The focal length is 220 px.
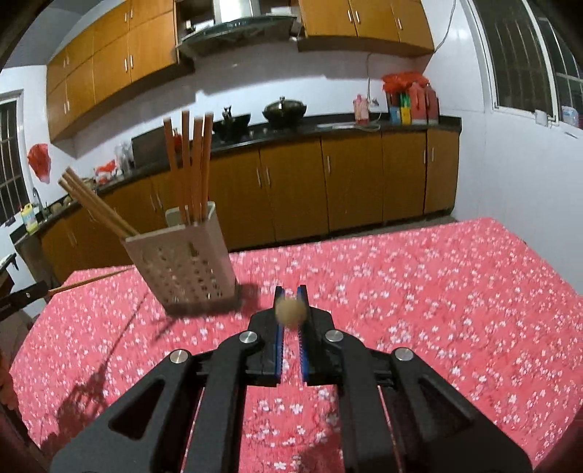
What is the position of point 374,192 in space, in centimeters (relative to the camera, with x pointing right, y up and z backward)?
(58.0, 30.7, -147.3)

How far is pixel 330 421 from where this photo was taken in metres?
0.155

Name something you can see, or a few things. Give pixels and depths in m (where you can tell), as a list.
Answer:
- table [437,291]: 0.272 m
- chopstick [290,311]
- holder [182,266]: 0.262 m

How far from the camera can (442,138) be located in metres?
1.291

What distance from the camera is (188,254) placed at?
254 millimetres

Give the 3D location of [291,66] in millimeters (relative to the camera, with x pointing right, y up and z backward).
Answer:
(6, 1417, -1477)

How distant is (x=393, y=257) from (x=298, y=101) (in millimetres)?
1402

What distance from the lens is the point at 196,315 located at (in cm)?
30.2

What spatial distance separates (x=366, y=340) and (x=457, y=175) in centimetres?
188.9

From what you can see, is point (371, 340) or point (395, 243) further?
point (395, 243)

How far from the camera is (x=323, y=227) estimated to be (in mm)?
1580

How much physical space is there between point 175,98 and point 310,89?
116.7 cm

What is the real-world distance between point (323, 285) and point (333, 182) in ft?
3.902

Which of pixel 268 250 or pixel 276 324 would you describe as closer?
pixel 276 324

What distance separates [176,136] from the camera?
159.4cm

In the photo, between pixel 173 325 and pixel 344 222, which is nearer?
pixel 173 325

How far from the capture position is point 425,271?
31.6 cm

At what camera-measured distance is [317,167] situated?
4.468 feet
